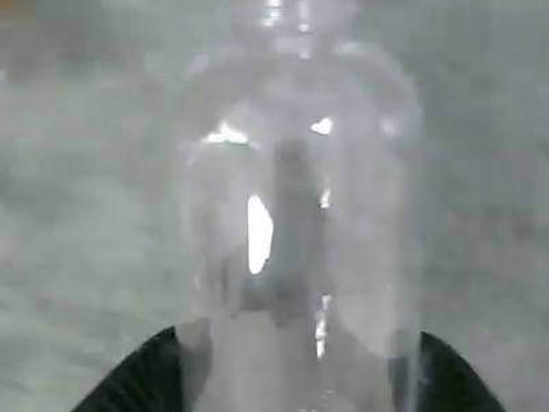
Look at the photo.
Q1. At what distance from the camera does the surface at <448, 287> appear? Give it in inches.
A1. Its depth is about 4.8 inches.

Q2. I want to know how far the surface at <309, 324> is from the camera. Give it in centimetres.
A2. Approximately 11.9 centimetres.

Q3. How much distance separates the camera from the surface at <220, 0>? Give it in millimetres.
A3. It's 109 millimetres away.

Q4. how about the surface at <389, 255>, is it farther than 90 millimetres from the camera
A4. yes

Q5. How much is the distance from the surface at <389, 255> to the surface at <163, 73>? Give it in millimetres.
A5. Approximately 53 millimetres.

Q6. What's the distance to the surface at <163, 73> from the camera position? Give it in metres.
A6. That's 0.115 metres.

